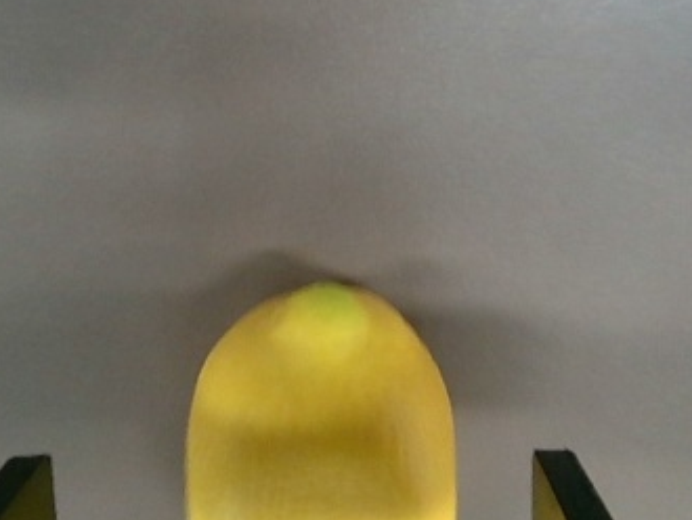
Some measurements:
(1) how far the lemon at [319, 474] from gripper fingers
Solution: 6 mm.
